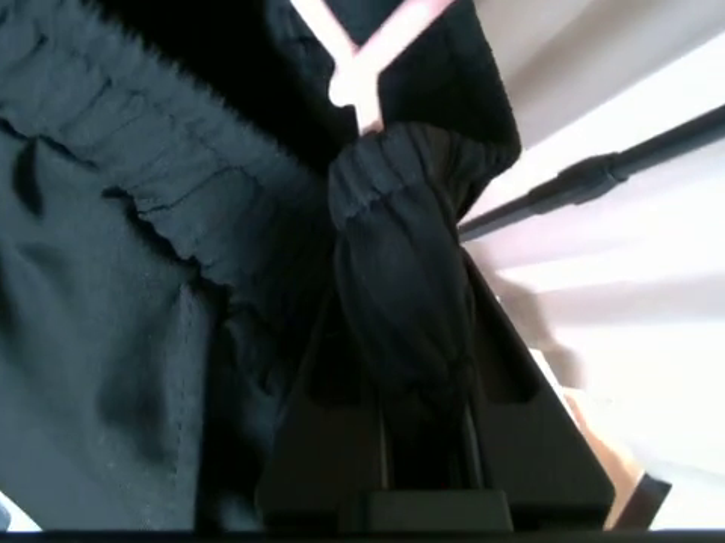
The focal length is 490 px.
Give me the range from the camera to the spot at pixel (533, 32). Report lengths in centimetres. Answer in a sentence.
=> The distance between the lens and the spot at pixel (533, 32) is 63.7 cm.
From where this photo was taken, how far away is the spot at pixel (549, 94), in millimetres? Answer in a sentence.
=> The camera is separated from the spot at pixel (549, 94) by 707 mm.
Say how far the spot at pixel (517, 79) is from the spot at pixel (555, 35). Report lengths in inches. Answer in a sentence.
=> Between the spot at pixel (517, 79) and the spot at pixel (555, 35), the distance is 4.2 in.
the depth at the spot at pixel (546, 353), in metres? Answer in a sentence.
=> From the lens, the spot at pixel (546, 353) is about 1.129 m away.
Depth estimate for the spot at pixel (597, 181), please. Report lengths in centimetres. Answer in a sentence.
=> The spot at pixel (597, 181) lies at roughly 37.3 cm from the camera.
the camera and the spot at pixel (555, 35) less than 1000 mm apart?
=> Yes
